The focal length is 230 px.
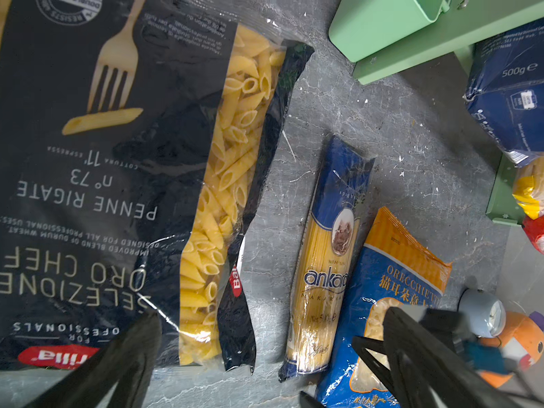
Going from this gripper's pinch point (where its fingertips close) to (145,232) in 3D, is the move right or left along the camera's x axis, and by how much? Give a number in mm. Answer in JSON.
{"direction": "left", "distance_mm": 68}

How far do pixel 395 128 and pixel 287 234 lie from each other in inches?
9.36

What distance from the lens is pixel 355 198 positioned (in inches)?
11.63

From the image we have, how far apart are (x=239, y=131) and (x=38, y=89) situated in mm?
103

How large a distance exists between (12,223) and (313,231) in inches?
9.60

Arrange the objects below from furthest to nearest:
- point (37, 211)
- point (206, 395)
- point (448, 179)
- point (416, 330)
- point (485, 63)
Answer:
point (448, 179) > point (206, 395) > point (485, 63) > point (37, 211) > point (416, 330)

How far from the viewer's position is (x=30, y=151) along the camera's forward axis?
4.42 inches

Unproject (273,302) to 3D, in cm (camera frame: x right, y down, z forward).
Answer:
(0.2, 11.3, 28.8)

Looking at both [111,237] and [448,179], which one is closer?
[111,237]

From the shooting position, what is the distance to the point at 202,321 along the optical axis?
15.9 cm

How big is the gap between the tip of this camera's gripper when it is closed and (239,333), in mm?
98

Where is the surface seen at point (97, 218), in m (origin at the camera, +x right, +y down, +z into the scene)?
(-0.090, 0.007, 0.118)

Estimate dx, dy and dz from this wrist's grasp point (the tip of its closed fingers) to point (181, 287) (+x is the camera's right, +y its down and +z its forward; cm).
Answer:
(-5.7, 0.2, 5.0)

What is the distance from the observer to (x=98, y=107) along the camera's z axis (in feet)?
0.383

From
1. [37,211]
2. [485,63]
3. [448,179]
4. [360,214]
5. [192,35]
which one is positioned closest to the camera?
[37,211]

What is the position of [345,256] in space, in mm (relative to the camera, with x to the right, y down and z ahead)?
(95, 62, 299)

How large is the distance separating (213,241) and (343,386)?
28.2cm

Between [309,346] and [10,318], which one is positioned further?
[309,346]

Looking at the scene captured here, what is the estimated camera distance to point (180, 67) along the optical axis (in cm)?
13.0

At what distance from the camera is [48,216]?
0.115m

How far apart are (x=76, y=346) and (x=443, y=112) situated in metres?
0.557

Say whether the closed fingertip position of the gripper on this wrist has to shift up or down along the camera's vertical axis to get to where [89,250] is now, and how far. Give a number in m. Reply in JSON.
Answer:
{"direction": "up", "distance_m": 0.024}

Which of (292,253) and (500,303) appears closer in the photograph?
(292,253)

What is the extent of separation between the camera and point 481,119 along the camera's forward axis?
0.204 metres

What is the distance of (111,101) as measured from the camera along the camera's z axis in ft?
0.387

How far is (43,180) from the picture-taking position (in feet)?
0.373

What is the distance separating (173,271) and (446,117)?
50.6 centimetres
